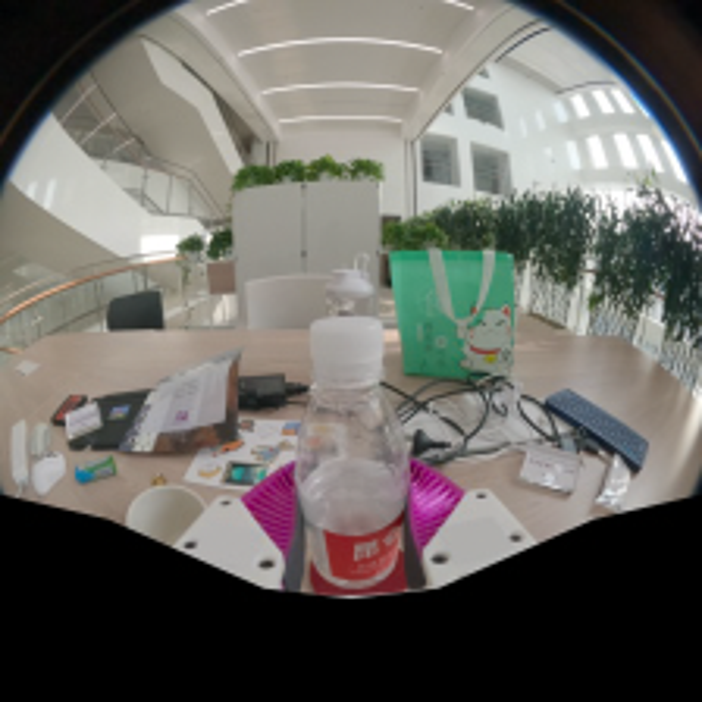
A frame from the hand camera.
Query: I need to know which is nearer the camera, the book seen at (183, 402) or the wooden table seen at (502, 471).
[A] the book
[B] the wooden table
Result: B
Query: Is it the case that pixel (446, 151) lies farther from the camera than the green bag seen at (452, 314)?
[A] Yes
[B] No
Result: A
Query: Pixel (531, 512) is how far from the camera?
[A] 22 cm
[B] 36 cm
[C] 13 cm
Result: A
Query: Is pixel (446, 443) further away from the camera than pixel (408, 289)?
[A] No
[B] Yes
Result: A
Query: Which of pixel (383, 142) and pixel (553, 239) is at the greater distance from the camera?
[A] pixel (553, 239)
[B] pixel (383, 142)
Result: B
